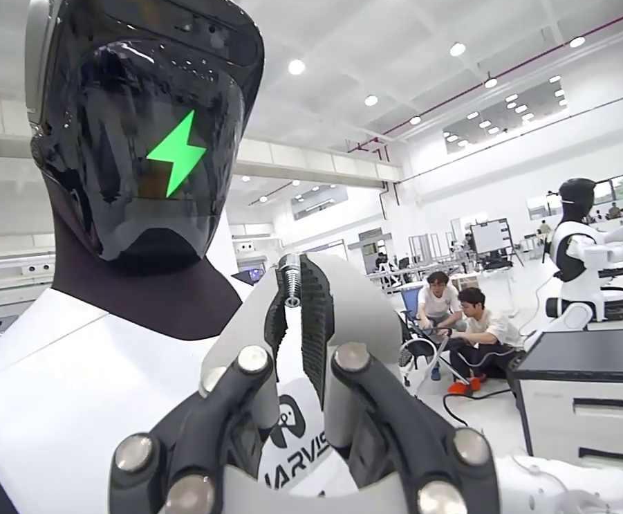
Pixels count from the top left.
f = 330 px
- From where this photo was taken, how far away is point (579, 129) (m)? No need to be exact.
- 5.26m or so.
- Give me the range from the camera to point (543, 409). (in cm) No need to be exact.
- Maybe 74cm.
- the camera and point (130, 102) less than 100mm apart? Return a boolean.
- false
